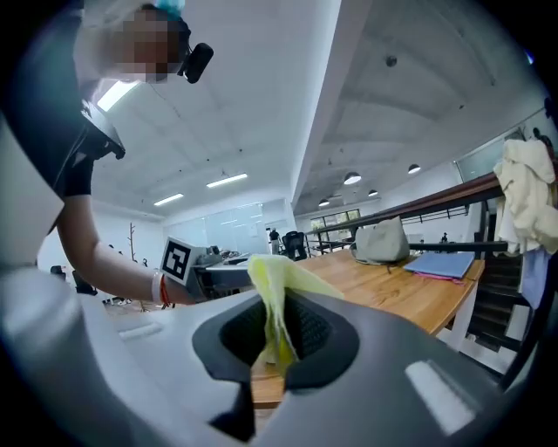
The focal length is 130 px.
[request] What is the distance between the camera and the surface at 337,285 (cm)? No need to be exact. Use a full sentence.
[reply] In this image, the depth of the surface at 337,285 is roughly 46 centimeters.
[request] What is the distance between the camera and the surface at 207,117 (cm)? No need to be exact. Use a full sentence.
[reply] In this image, the depth of the surface at 207,117 is roughly 218 centimeters.
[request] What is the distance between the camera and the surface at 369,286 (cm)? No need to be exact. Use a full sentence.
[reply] In this image, the depth of the surface at 369,286 is roughly 37 centimeters.
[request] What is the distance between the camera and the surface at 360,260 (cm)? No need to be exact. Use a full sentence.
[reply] In this image, the depth of the surface at 360,260 is roughly 61 centimeters.
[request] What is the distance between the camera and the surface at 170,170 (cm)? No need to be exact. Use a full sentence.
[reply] In this image, the depth of the surface at 170,170 is roughly 338 centimeters.
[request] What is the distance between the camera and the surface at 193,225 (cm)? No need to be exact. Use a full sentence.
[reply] In this image, the depth of the surface at 193,225 is roughly 457 centimeters.
